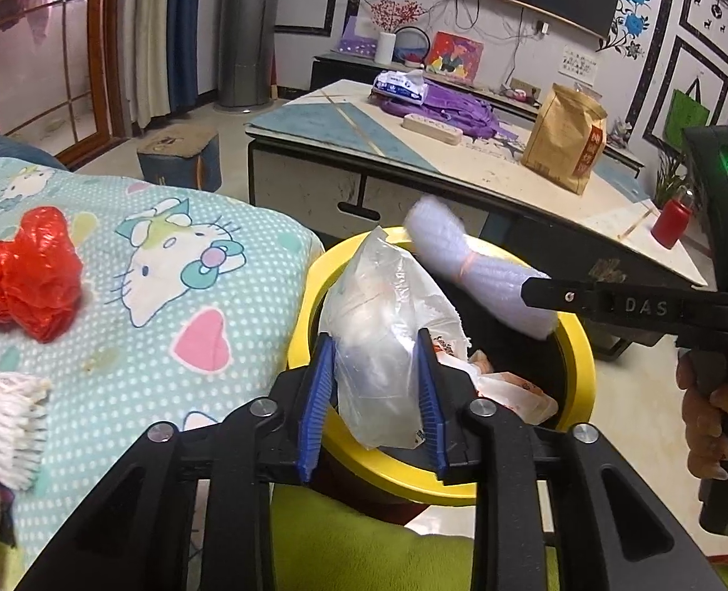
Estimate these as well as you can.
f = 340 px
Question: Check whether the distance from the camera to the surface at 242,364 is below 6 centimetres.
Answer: No

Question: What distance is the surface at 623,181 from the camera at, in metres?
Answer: 0.955 metres

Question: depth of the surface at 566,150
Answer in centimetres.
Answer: 66.3 centimetres

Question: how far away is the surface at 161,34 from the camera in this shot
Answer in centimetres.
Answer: 116.9 centimetres

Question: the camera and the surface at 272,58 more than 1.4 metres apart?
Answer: Yes

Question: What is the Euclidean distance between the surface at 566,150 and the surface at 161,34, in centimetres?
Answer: 194.9 centimetres

